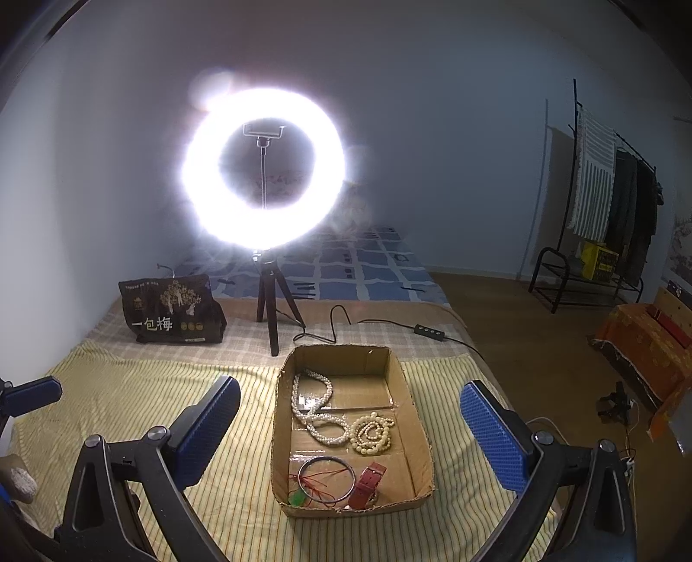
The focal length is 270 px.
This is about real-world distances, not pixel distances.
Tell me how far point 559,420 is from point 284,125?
1.19m

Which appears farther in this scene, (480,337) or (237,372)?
(480,337)

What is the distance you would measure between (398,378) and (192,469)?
0.35 meters

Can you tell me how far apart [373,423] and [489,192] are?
183.3 cm

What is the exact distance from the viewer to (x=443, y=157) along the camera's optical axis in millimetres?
1488

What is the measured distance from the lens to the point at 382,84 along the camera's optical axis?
1251 millimetres

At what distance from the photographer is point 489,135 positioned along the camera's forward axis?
1386 millimetres

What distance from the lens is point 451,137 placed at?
4.648ft

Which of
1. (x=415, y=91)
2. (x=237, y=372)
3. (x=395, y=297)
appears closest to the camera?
(x=237, y=372)

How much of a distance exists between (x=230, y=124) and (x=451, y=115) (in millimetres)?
1621

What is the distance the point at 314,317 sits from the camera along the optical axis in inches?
24.52

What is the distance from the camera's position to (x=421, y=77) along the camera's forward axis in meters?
1.21

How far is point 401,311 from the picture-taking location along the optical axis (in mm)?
671

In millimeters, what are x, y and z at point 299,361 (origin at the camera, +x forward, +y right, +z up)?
(429, -81, -101)

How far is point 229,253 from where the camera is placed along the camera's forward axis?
105.4 cm

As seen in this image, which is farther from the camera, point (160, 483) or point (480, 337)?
point (480, 337)

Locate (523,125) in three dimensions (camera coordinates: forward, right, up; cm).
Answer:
(131.0, 128.2, 127.9)

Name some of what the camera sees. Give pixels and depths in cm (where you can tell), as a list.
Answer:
- lit ring light [263,167]
- dark printed bag [171,311]: 46.5 cm
- long white bead necklace [300,416]
- clothes rack [575,151]
- shallow cardboard box [418,432]: 29.7 cm
- yellow striped cloth [130,402]: 32.3 cm
